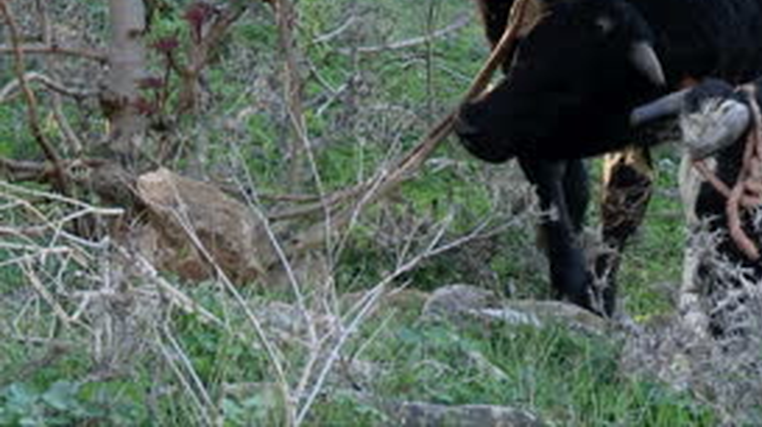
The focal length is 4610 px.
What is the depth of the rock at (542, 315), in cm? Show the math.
Endpoints: (482, 307), (610, 325)
Real size ≈ 32.2 cm
Size in the image = sqrt((610 - 482)^2 + (325 - 307)^2) = 129 px
Depth = focal length * real size / size in the image = 4610 * 32.2 / 129 = 1150.7 cm
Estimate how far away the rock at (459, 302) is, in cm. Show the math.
Endpoints: (423, 307), (495, 298)
Real size ≈ 18.6 cm
Size in the image = sqrt((495 - 423)^2 + (307 - 298)^2) = 73 px
Depth = focal length * real size / size in the image = 4610 * 18.6 / 73 = 1174.6 cm
